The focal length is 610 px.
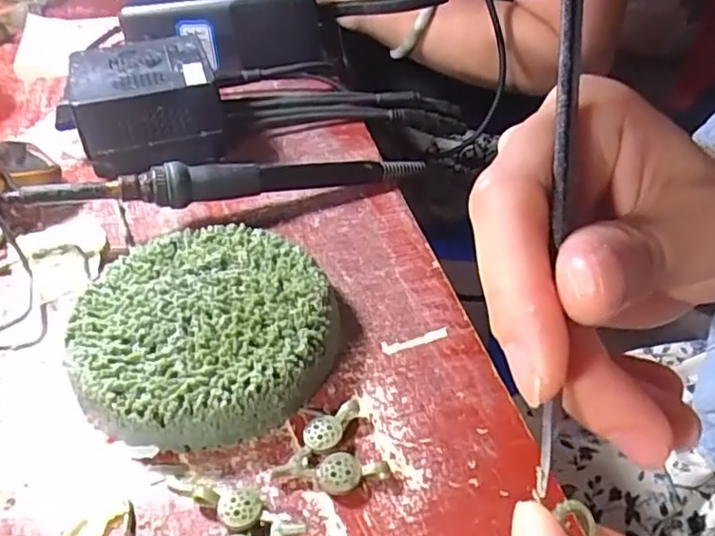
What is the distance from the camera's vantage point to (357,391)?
0.778ft

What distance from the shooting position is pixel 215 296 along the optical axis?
24.2cm

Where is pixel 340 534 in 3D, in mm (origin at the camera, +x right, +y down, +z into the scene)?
(-5, 86, 195)

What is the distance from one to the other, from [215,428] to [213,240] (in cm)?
9.0

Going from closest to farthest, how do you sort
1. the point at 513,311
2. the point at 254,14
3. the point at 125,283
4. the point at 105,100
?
the point at 513,311
the point at 125,283
the point at 105,100
the point at 254,14

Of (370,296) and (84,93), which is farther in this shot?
(84,93)

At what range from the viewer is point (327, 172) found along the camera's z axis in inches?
12.82

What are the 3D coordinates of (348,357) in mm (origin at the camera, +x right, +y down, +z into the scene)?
(-4, 37, 249)

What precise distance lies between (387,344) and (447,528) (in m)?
0.08

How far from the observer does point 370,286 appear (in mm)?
280

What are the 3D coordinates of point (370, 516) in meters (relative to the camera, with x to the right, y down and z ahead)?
(0.004, 0.082, 0.199)

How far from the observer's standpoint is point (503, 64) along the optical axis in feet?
1.65

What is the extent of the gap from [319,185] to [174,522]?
18.3 centimetres

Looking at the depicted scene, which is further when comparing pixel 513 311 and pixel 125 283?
pixel 125 283

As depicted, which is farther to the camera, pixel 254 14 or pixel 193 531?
pixel 254 14

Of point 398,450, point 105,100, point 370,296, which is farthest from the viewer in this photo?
point 105,100

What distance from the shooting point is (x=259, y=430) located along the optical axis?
0.725 ft

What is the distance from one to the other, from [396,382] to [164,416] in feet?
0.29

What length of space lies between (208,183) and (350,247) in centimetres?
7.7

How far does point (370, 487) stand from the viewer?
207 mm

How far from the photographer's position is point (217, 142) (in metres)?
0.35

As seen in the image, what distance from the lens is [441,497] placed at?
0.20m

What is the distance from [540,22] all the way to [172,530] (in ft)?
1.58
